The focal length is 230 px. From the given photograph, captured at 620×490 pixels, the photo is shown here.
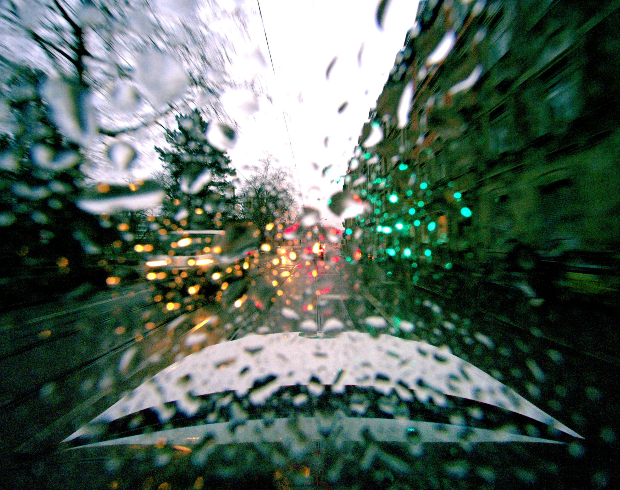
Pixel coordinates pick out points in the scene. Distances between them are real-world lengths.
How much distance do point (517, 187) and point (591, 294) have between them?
13.5ft

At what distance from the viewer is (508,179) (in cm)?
799

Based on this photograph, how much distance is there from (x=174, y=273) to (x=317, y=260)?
56.3ft

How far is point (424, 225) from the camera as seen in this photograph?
12.0m

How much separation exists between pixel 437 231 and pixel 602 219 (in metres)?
7.43

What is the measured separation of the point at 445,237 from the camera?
11.8 m

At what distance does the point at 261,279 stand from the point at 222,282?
230 cm

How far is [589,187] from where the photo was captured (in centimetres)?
564

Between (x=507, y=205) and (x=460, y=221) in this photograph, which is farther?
(x=460, y=221)

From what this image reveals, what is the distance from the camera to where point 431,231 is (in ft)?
38.8

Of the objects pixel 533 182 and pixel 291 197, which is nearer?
pixel 533 182

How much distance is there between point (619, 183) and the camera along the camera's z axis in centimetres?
510

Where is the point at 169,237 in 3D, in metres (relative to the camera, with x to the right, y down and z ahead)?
(-4.76, -0.20, 7.63)

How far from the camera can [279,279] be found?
1056 centimetres

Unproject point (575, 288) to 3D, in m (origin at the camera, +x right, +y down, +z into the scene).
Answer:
(5.81, 0.98, 5.16)

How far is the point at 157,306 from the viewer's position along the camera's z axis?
23.1 ft

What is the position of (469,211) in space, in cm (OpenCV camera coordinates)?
(698, -141, 1040)

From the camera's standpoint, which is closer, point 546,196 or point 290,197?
point 546,196

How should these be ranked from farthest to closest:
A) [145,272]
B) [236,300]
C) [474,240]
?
[474,240]
[145,272]
[236,300]

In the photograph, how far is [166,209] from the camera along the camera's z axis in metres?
32.8

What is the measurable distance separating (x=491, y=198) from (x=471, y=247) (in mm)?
2311

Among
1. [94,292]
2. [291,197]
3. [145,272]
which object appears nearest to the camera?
[145,272]

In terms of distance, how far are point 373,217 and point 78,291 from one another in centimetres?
1255
